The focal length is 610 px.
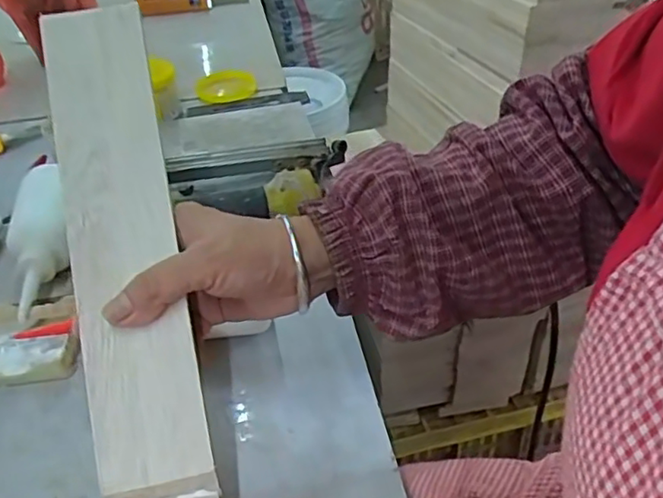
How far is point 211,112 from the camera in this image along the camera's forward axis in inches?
29.88

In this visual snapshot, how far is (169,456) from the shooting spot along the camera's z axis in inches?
12.08

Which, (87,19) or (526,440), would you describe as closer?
(87,19)

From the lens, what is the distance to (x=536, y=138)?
0.329 meters

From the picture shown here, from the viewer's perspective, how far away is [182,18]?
110.2 centimetres

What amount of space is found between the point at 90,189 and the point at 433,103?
49.7cm

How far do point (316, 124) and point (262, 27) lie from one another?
0.296 metres

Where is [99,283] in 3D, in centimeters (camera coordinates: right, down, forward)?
(-12.3, 1.8, 32.5)

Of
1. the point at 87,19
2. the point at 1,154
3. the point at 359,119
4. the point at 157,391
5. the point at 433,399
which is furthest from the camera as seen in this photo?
the point at 359,119

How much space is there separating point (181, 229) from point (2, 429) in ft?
0.678

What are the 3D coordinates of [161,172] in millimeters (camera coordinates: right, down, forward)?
(-94, -42, 337)

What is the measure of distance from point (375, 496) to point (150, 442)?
132 mm

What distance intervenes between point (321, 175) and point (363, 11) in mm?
1805

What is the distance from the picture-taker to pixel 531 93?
348 millimetres

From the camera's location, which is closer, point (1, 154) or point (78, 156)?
point (78, 156)

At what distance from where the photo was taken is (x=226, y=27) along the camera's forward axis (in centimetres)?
116.5

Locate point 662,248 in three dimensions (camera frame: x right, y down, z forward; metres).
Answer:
(0.101, 0.000, 0.187)

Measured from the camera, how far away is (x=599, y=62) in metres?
0.304

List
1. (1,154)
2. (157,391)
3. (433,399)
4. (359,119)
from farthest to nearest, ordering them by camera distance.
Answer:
(359,119) → (433,399) → (1,154) → (157,391)

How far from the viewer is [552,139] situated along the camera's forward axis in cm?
32.6

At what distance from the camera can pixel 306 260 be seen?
0.336 meters

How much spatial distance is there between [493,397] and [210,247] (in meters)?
0.634
